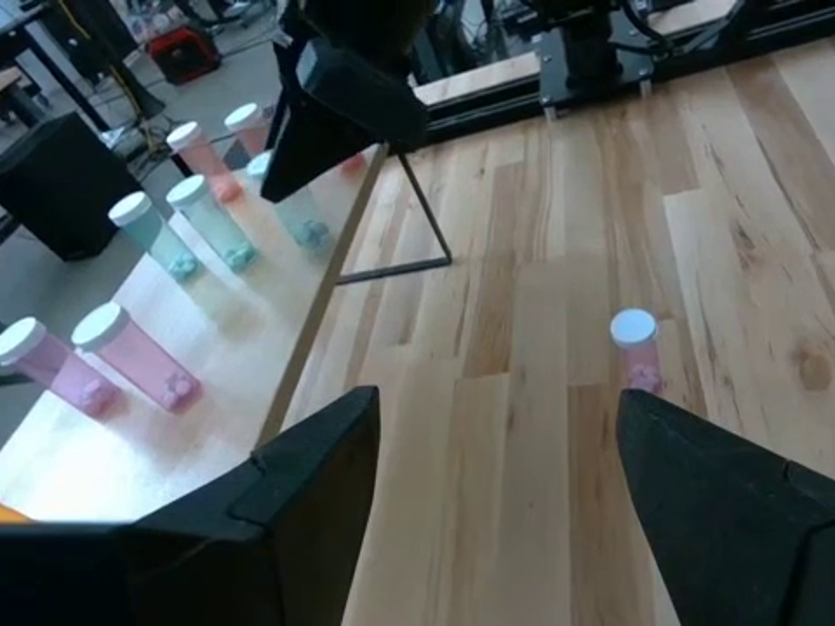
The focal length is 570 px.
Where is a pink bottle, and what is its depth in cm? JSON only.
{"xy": [108, 336], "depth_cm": 27.3}
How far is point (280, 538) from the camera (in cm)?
5.9
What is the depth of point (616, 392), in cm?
38.9
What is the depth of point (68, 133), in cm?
298.9
